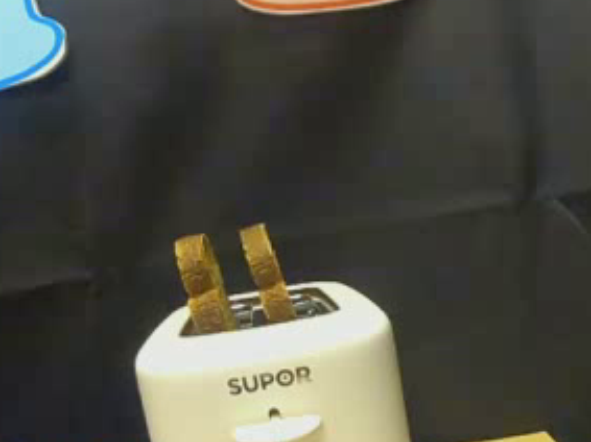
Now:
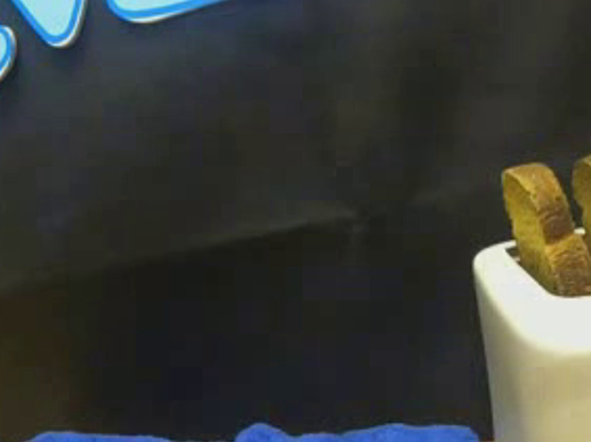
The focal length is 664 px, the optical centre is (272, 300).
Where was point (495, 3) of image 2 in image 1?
[216, 94]
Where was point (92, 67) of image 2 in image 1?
out of view
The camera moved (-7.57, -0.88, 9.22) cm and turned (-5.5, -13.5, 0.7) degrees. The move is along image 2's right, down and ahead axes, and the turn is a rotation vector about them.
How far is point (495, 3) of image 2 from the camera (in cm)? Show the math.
Same point in image 1: (216, 94)
Lens distortion: too large to triangulate
Depth ≈ 37.0 cm
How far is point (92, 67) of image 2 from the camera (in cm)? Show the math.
Same point in image 1: out of view, so can't triangulate
Depth ≈ 43.9 cm
